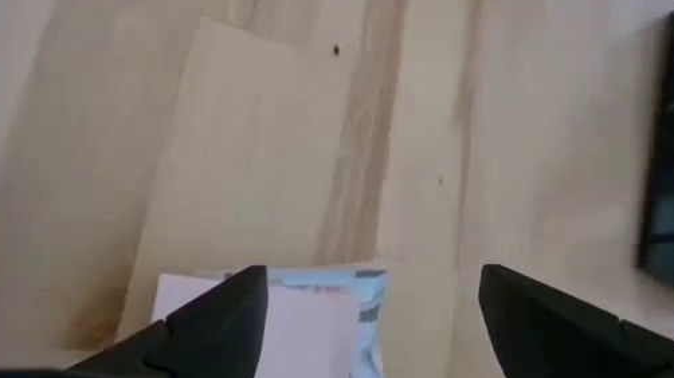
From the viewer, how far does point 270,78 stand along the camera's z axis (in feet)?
0.599

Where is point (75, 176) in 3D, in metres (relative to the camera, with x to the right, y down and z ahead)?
(-0.087, -0.004, 0.142)

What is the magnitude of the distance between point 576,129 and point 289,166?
7.91 inches

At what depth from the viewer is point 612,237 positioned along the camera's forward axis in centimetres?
28.0

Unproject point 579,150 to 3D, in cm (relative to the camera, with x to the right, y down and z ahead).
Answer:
(15.3, -2.4, 27.7)

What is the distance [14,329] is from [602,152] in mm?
325

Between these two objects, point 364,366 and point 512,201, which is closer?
point 364,366

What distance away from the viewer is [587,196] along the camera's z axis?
27.4 cm

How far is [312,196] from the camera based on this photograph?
0.183m

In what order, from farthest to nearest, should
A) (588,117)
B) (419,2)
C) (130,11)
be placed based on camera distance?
(588,117)
(419,2)
(130,11)

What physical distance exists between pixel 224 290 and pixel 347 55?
144 millimetres

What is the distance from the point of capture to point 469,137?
232 mm

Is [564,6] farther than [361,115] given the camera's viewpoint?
Yes

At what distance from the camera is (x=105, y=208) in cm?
14.5

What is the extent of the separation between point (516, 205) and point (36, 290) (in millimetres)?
223

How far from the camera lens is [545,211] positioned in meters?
0.252

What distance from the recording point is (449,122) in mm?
227

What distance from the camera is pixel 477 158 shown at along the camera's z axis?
0.232 m

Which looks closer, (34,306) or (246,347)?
(246,347)

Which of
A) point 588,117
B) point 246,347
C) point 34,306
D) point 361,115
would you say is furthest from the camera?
point 588,117

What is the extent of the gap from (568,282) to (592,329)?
0.210m

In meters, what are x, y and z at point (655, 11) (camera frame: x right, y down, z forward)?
(0.254, -0.142, 0.353)

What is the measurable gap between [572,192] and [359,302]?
0.172m
